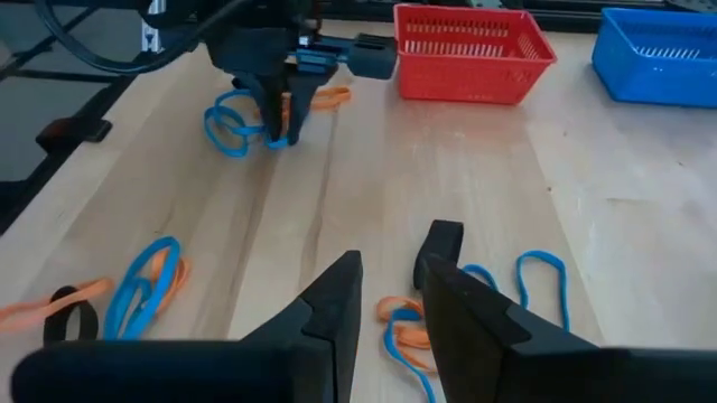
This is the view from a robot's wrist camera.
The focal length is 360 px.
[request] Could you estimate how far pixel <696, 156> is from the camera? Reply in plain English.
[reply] Pixel <696, 156> has a depth from the camera of 0.342 m.
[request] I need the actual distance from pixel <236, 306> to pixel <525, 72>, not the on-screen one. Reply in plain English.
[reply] The real-world distance between pixel <236, 306> and pixel <525, 72> is approximately 0.328 m.
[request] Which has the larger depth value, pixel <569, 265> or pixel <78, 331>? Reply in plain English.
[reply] Between pixel <78, 331> and pixel <569, 265>, the one that lies farther from the camera is pixel <569, 265>.
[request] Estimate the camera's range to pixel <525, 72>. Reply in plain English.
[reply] From the lens, pixel <525, 72> is about 0.349 m away.
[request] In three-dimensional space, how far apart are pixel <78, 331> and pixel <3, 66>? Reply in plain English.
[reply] Going straight from pixel <78, 331> to pixel <3, 66> covers 2.475 m.
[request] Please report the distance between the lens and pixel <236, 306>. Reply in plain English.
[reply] The distance from the camera to pixel <236, 306> is 0.234 m.
